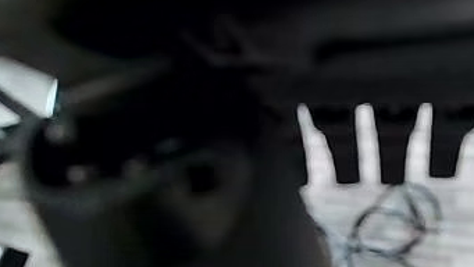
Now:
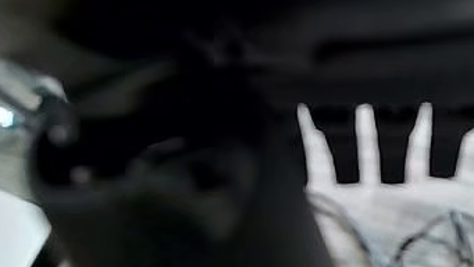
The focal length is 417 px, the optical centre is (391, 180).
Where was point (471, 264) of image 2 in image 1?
[425, 231]
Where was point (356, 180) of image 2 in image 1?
on the gripper
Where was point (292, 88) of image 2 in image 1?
on the gripper
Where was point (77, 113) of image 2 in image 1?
on the gripper
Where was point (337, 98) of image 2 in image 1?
on the gripper
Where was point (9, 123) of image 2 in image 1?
out of view
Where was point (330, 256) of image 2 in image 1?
on the gripper
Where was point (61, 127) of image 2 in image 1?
on the gripper
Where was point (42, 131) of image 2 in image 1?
on the gripper
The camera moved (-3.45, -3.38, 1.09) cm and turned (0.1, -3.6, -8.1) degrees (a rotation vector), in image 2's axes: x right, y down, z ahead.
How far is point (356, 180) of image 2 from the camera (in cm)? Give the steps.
Match in image 1: it moves with the camera, so can't triangulate
Depth ~ 12.4 cm
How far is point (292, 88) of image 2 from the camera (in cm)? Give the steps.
Match in image 1: it moves with the camera, so can't triangulate
Depth ~ 6.6 cm
